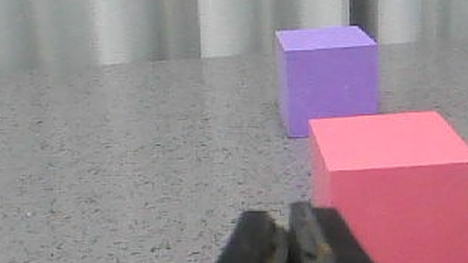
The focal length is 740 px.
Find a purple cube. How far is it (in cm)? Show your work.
Position in the image: (325, 63)
Edges: (278, 82), (378, 79)
Apparent size = √((378 − 278)² + (82 − 79)²) = 100 px
Real size ≈ 6.6 cm
Distance = focal length × real size / apparent size = 740 × 6.6 / 100 = 48.8 cm
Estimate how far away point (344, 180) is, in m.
0.28
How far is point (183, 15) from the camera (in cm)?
72.6
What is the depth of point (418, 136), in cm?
31.4
